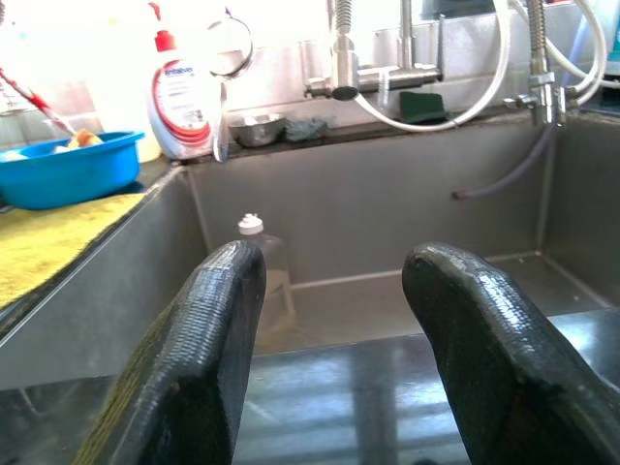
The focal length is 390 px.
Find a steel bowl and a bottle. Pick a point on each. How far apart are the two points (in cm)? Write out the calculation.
Steel bowl: at (253, 131), depth ≈ 52.1 cm
Bottle: at (276, 320), depth ≈ 51.7 cm
Offset in the image plane ≈ 25.2 cm
Depth offset = 52.1 − 51.7 = 0.4 cm
Straight-line distance = √(offset in the image plane² + depth offset²) = √(25.2² + 0.4²) = 25.2 cm
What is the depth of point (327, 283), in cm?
60.8
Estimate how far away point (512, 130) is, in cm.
52.7
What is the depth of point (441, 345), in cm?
8.8
